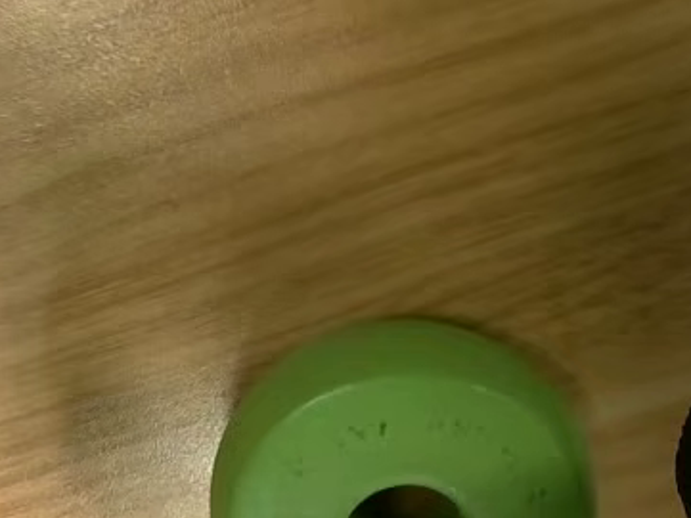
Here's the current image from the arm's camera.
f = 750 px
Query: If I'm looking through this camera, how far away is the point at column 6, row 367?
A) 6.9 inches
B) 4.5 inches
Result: B)
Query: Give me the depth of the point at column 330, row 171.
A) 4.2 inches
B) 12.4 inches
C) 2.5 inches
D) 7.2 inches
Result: A)
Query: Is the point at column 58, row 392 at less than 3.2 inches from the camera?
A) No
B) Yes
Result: A)
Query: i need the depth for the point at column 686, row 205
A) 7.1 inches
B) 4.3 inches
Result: B)
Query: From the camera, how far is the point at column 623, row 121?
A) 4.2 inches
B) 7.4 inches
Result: A)
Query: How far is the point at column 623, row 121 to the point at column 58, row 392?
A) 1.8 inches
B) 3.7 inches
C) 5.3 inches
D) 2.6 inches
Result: B)
